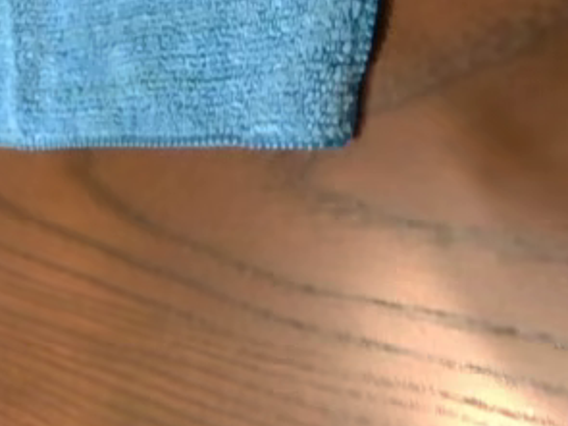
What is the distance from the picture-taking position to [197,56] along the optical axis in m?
0.188

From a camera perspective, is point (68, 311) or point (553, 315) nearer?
point (553, 315)

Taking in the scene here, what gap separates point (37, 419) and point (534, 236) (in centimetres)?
22.1

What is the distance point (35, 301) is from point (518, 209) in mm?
197

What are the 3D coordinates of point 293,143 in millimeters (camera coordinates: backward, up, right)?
(-172, 19, 3)

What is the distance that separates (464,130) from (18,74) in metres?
0.173

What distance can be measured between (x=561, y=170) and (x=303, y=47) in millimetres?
71

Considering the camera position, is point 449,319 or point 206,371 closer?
point 449,319

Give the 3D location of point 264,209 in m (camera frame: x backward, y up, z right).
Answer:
(-0.182, 0.001, -0.006)

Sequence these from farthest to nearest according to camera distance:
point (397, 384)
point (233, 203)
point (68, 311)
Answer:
point (68, 311)
point (233, 203)
point (397, 384)

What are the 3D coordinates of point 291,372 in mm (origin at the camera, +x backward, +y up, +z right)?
(-184, -46, 2)

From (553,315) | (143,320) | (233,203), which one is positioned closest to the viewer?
(553,315)

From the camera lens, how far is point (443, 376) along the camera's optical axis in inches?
6.16

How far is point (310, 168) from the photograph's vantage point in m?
0.171

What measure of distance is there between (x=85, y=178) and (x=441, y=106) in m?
0.137

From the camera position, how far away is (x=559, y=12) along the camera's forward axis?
0.427 ft

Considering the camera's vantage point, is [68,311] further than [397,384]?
Yes

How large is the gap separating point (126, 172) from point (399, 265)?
0.104m

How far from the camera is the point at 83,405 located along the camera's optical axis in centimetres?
24.5

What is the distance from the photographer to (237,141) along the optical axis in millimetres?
182

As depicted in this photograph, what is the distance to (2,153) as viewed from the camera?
0.843 ft

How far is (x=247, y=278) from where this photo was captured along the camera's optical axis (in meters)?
0.189

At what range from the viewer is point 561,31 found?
0.131m
